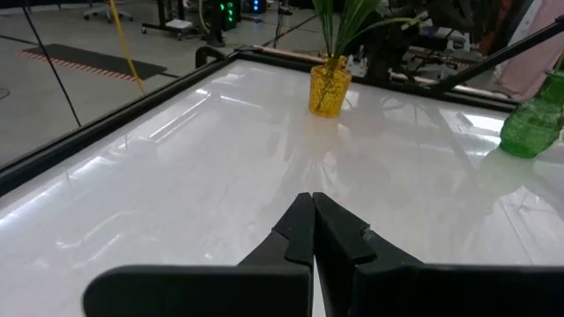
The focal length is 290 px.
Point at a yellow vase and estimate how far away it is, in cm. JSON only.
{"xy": [330, 82], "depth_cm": 49.1}
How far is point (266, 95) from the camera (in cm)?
57.9
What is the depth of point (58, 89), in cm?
247.8
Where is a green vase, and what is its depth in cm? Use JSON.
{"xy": [533, 123], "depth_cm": 44.5}
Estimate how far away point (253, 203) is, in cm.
32.2
